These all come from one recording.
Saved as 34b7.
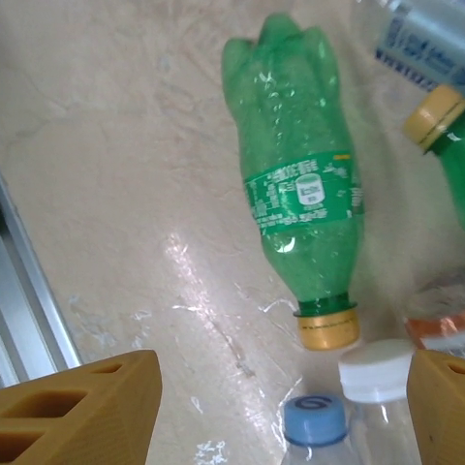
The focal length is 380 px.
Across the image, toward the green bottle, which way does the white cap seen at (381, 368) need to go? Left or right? left
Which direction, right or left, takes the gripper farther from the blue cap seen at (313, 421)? left
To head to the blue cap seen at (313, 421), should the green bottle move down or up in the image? down
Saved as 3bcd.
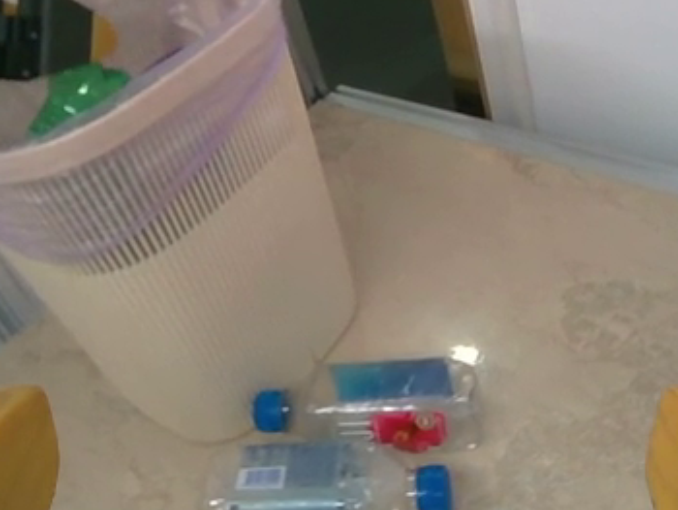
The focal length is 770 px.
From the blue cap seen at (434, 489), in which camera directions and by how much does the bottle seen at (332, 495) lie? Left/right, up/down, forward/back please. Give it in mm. left by 64 mm, down by 4 mm, forward by 0 mm
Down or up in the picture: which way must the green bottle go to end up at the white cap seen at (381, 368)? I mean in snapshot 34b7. down
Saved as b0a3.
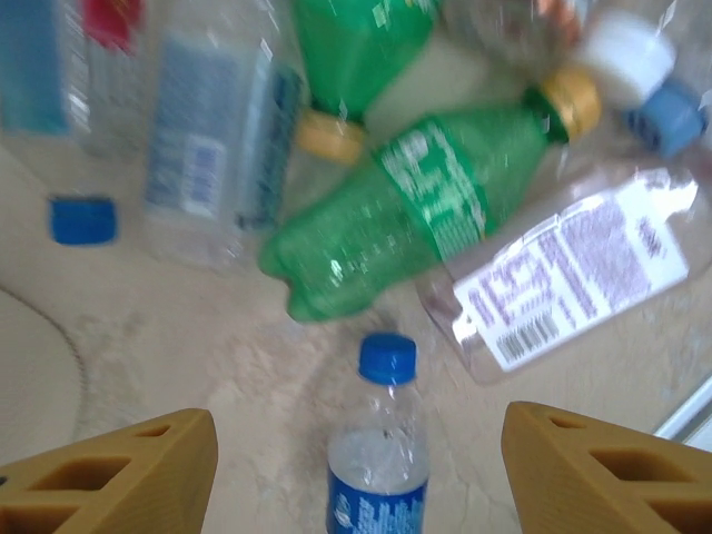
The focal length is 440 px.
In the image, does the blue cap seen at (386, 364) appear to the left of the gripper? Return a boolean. false
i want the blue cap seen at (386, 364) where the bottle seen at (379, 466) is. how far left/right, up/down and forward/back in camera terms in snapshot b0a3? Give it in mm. left by 3 mm, down by 52 mm, back by 2 mm
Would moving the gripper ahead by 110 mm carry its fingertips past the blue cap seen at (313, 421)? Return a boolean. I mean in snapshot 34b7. true
